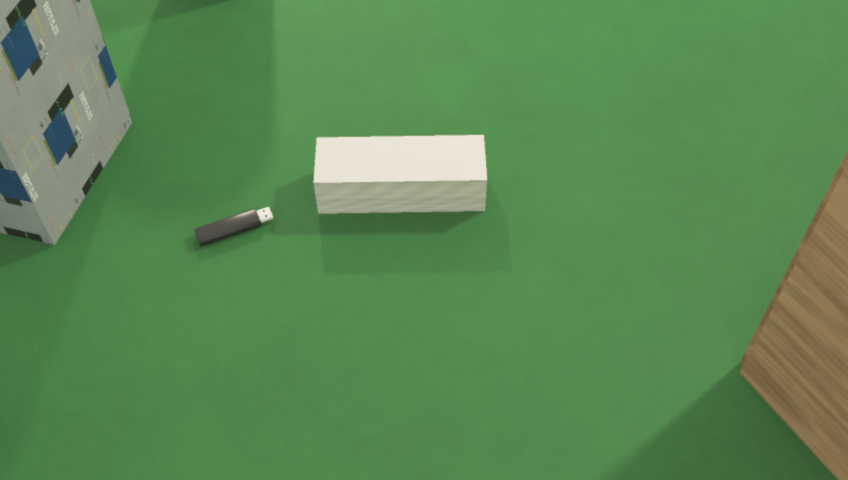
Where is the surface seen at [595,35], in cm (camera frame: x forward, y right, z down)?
(58.5, 10.5, -12.5)

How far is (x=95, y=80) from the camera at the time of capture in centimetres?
49.4

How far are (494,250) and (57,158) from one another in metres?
0.22

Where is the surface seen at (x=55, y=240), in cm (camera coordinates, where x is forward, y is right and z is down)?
(48.8, -18.8, 0.0)

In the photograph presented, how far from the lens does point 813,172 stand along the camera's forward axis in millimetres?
516

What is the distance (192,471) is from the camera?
41.4 centimetres

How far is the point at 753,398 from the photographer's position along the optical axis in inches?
17.10

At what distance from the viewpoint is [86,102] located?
490 mm

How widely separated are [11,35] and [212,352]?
0.548ft

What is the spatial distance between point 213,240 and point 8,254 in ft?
0.34

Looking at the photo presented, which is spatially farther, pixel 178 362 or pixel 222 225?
pixel 222 225

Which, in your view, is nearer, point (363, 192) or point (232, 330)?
point (232, 330)

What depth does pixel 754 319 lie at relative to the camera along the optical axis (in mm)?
460

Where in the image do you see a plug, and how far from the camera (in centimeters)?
[232, 226], 48.9 centimeters

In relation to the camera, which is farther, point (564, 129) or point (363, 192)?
point (564, 129)

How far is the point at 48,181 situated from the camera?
471 millimetres

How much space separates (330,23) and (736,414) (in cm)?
33.3

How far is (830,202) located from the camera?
34.3cm
